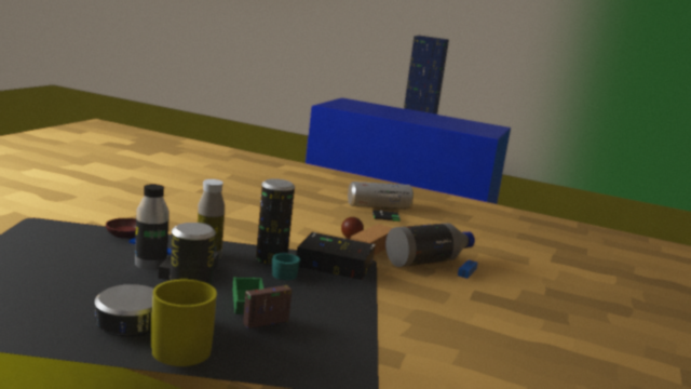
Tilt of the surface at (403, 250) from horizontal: 90°
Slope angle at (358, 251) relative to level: 0°
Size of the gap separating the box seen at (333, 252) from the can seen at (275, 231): 1.5 cm
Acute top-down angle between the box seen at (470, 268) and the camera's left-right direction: 63°
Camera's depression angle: 16°
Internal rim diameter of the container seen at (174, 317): 6.7 cm
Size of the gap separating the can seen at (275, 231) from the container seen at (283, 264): 1.3 cm
